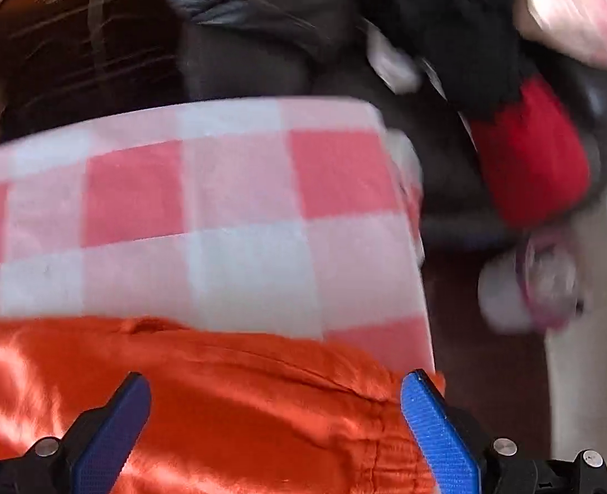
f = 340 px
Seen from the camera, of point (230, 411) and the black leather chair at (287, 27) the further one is the black leather chair at (287, 27).
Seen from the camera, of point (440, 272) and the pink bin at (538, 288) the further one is point (440, 272).
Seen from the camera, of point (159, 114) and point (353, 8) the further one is point (353, 8).
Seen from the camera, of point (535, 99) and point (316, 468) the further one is point (535, 99).
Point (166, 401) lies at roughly 122 millimeters from the camera.
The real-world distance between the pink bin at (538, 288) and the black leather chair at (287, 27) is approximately 722 millimeters.
